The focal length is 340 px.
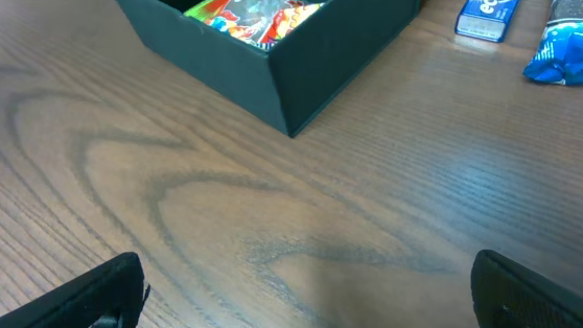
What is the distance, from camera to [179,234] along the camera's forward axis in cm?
22.7

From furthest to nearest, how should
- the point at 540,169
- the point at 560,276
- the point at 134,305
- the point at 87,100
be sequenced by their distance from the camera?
the point at 87,100 → the point at 540,169 → the point at 560,276 → the point at 134,305

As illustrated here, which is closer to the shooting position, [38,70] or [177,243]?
[177,243]

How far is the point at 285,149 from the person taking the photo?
0.821 ft

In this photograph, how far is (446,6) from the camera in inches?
12.18

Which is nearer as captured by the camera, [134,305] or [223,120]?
[134,305]

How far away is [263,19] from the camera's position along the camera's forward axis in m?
0.279

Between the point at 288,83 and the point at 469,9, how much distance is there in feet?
0.578

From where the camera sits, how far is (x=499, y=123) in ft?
0.761

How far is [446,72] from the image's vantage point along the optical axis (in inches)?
10.44

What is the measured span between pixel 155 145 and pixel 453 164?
8.79 inches

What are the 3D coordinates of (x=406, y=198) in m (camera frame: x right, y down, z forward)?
(0.073, 0.022, 0.214)

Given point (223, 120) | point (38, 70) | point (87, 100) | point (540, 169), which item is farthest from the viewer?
point (38, 70)

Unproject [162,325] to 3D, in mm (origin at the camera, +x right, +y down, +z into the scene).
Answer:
(-74, 92, 198)

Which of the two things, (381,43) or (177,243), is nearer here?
(177,243)

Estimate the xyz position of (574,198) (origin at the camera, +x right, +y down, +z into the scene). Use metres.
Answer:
(0.169, 0.021, 0.196)

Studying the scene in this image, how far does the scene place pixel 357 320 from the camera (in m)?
0.182

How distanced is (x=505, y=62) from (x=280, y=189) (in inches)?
8.10

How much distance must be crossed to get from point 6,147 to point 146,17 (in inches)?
6.68

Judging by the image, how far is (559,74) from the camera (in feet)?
0.749

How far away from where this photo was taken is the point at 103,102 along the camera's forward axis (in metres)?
0.312

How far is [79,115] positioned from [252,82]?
185 millimetres

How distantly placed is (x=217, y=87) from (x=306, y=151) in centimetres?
9.9
